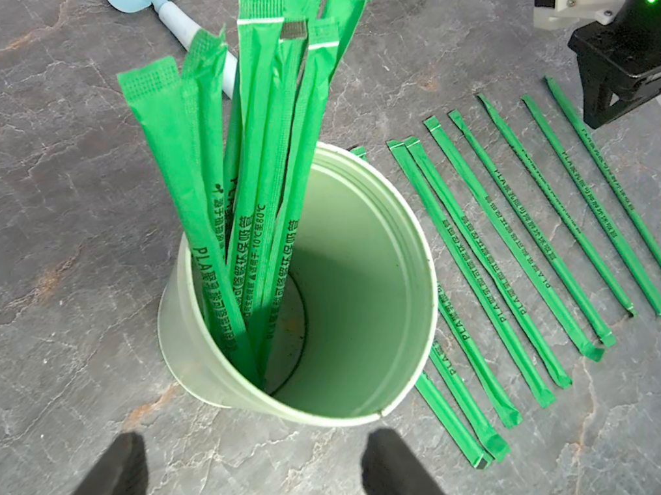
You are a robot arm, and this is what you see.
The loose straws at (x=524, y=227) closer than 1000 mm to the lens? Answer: Yes
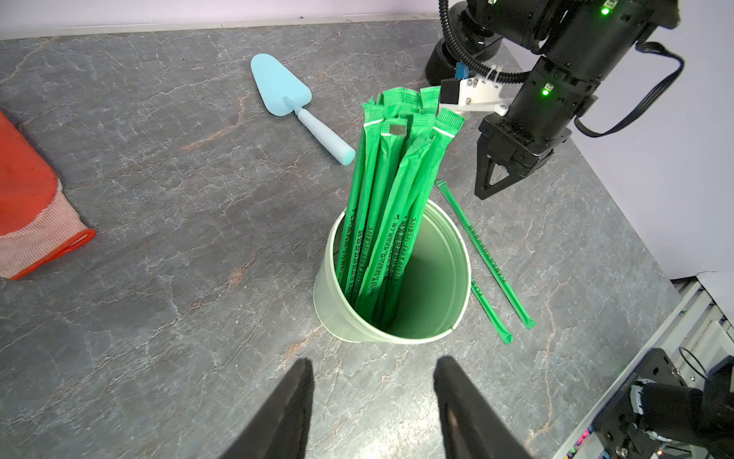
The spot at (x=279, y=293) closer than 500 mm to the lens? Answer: Yes
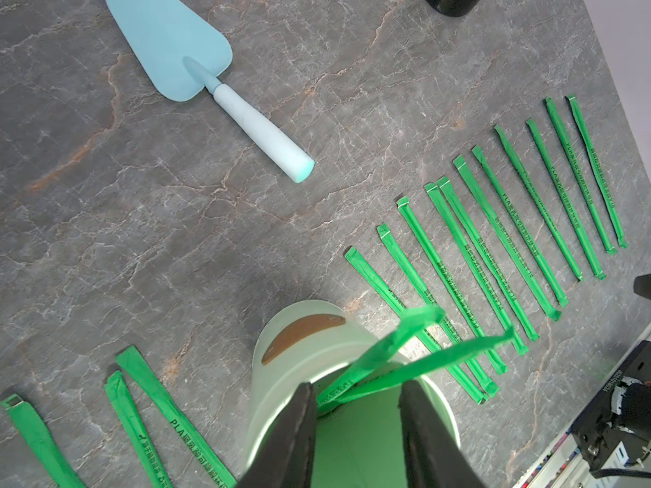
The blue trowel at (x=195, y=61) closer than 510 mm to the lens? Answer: Yes
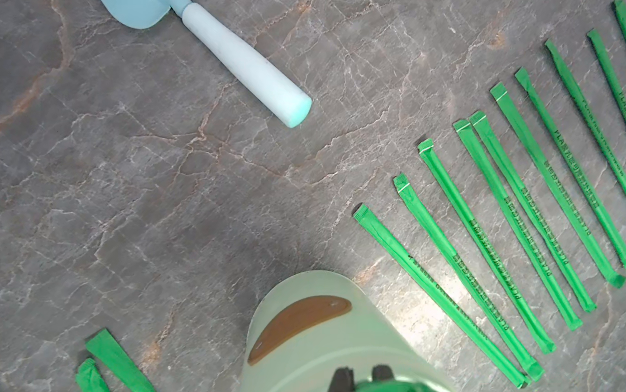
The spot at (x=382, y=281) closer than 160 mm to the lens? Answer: No
